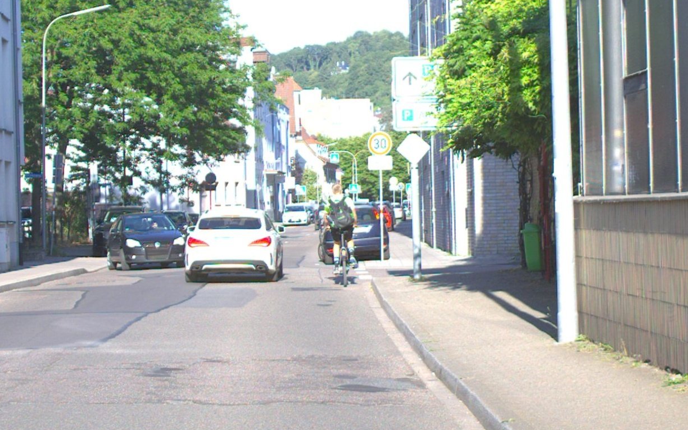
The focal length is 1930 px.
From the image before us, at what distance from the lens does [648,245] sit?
51.7 feet

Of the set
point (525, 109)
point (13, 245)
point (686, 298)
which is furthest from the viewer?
point (13, 245)

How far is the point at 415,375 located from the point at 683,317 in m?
3.70

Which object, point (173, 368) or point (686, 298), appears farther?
point (173, 368)

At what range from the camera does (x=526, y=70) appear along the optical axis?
73.9ft

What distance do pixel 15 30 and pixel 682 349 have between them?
35621mm

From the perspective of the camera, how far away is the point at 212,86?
7425 cm

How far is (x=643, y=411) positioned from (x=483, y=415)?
1.76m

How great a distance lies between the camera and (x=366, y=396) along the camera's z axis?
15711 mm

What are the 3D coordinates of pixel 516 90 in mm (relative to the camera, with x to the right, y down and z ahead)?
(2023, -1443, 22649)

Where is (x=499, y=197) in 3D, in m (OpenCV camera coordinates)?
(3.72, -0.42, 46.27)

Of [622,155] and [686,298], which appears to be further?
[622,155]

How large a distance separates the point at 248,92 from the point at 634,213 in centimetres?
6329

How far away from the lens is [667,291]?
15160 mm

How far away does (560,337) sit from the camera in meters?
19.1

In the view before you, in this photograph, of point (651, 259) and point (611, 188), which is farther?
point (611, 188)

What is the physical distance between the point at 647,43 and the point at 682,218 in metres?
2.25

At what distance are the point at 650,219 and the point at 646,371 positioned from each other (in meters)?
1.26

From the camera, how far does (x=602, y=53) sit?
18268 millimetres

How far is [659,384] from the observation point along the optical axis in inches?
566

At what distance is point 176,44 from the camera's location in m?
72.0

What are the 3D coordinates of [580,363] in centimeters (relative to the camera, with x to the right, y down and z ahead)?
(203, 126, 1655)

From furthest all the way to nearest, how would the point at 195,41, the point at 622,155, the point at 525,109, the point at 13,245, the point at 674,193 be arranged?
the point at 195,41 → the point at 13,245 → the point at 525,109 → the point at 622,155 → the point at 674,193
